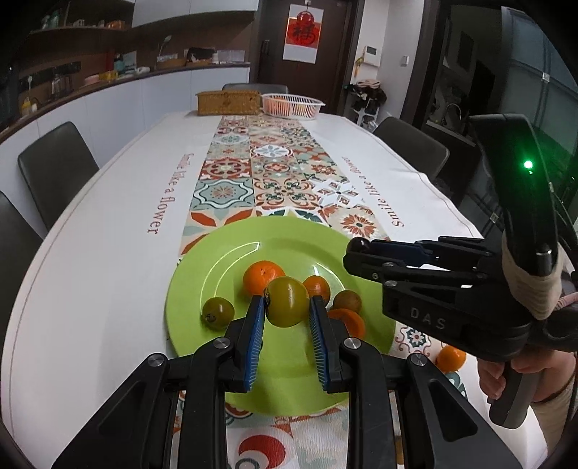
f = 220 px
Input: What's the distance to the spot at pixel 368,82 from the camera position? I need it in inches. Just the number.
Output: 61.1
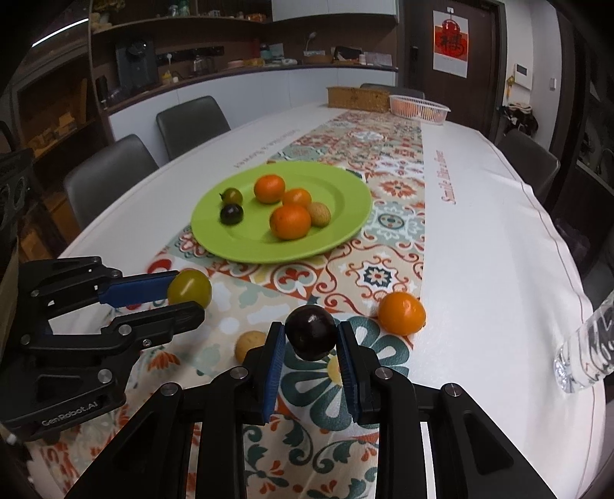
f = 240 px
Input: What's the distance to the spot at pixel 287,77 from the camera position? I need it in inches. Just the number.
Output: 59.4
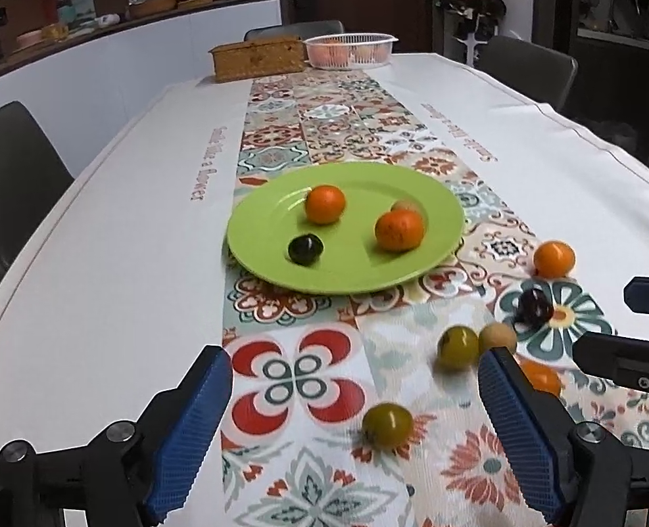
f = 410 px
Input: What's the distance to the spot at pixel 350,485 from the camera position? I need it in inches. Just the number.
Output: 7.6
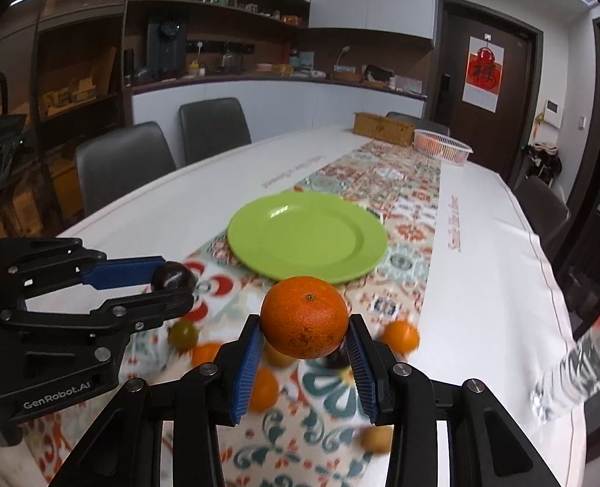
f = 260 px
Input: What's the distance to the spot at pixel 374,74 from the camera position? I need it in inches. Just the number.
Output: 68.5
